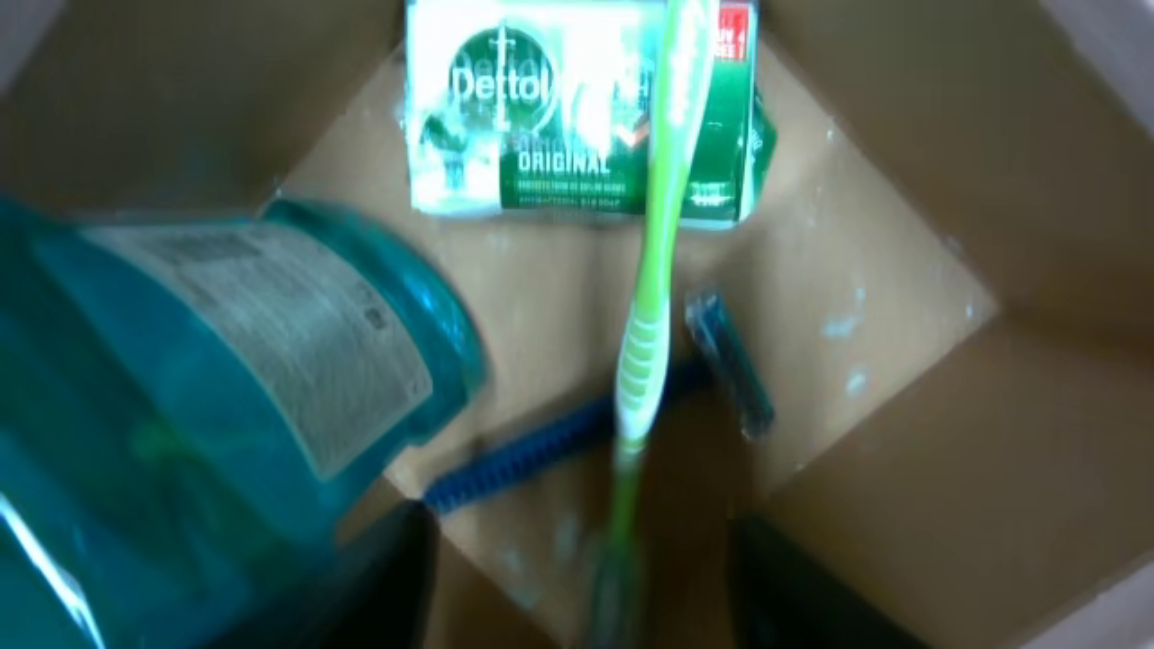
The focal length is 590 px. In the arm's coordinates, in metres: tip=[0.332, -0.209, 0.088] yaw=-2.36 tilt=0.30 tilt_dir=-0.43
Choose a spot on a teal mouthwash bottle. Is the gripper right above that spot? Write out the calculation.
Teal mouthwash bottle: pixel (199, 415)
Going straight down, the gripper lands at: (607, 382)
Gap right in the picture ~ -0.049 m
Gap up in the picture ~ 0.025 m (measured in the arm's xy plane; from this camera angle, the point appears below the landing spot)
Picture right, in the arm's axes = (cos(yaw), sin(yaw)) = (cos(-2.36), sin(-2.36)) = (-0.710, -0.704)
Picture up, in the arm's axes = (-sin(yaw), cos(yaw)) = (0.704, -0.710)
Move = gap right * picture right + gap up * picture up = -0.049 * (-0.710, -0.704) + 0.025 * (0.704, -0.710) = (0.052, 0.017) m
New position = tip + move = (0.332, -0.209) + (0.052, 0.017) = (0.384, -0.192) m
Length of the move = sqrt(0.052**2 + 0.017**2) = 0.055 m
Lined up (within 0.02 m)? 0.055 >= 0.02, so no
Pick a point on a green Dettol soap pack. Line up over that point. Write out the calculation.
Green Dettol soap pack: pixel (577, 112)
Going straight down, the gripper lands at: (607, 382)
Gap right in the picture ~ -0.007 m
Gap up in the picture ~ 0.077 m
Picture right, in the arm's axes = (cos(yaw), sin(yaw)) = (cos(-2.36), sin(-2.36)) = (-0.710, -0.704)
Picture up, in the arm's axes = (-sin(yaw), cos(yaw)) = (0.704, -0.710)
Move = gap right * picture right + gap up * picture up = -0.007 * (-0.710, -0.704) + 0.077 * (0.704, -0.710) = (0.059, -0.050) m
New position = tip + move = (0.332, -0.209) + (0.059, -0.050) = (0.391, -0.259) m
Length of the move = sqrt(0.059**2 + (-0.050)**2) = 0.077 m
Lined up before moving (within 0.02 m)? 0.077 >= 0.02, so no
